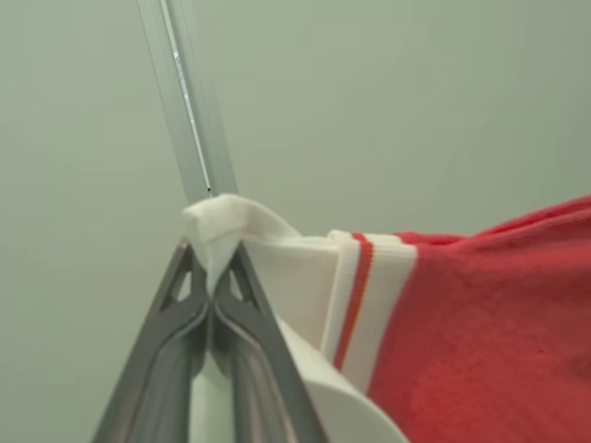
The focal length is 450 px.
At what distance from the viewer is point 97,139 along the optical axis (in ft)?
1.727

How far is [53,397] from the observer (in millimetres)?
509

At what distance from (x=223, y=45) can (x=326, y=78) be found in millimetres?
156

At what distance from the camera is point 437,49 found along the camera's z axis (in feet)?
2.400

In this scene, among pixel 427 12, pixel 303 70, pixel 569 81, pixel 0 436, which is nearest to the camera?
pixel 0 436

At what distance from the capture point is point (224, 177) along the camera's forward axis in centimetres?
59.4

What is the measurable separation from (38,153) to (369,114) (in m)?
0.464

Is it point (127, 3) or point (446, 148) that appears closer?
point (127, 3)

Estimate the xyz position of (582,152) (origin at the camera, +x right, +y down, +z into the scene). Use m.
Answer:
(0.472, -0.115, 0.848)

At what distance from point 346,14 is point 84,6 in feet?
1.205

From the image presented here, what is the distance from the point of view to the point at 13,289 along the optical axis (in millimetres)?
488

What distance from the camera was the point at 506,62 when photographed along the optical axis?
78.3cm

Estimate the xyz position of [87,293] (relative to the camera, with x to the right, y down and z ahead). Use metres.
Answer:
(-0.258, 0.091, 0.524)

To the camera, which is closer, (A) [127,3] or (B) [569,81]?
(A) [127,3]

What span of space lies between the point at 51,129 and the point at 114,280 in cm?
20.7

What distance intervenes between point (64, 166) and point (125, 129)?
9.1 cm

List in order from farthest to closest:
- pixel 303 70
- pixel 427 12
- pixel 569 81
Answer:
pixel 569 81
pixel 427 12
pixel 303 70

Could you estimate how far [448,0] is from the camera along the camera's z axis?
2.418 feet

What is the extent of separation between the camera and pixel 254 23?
0.612 meters

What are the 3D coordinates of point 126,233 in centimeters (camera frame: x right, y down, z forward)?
(-21.3, 1.5, 54.3)

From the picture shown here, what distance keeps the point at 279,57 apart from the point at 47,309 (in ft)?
1.501

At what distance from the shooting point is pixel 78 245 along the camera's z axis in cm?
51.8

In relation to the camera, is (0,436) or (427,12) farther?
(427,12)
